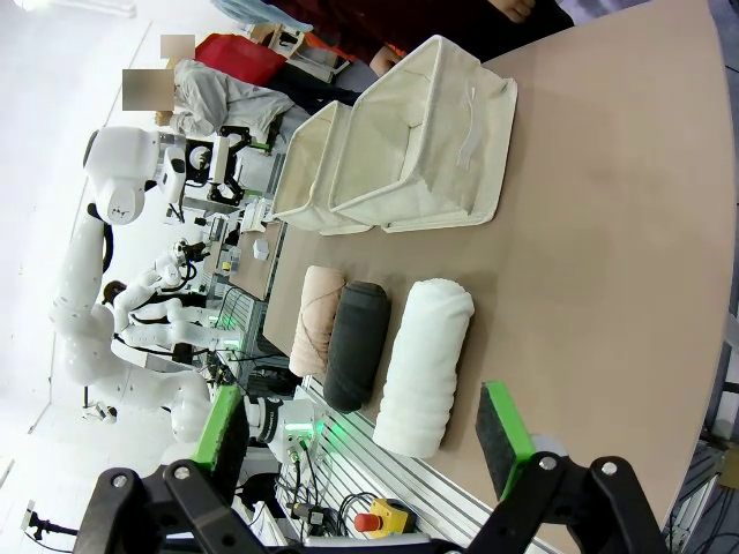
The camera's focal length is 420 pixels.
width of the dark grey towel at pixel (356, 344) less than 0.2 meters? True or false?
true
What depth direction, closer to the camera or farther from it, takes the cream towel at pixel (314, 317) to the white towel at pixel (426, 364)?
closer
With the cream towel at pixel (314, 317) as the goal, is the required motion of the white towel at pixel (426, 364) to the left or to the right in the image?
left
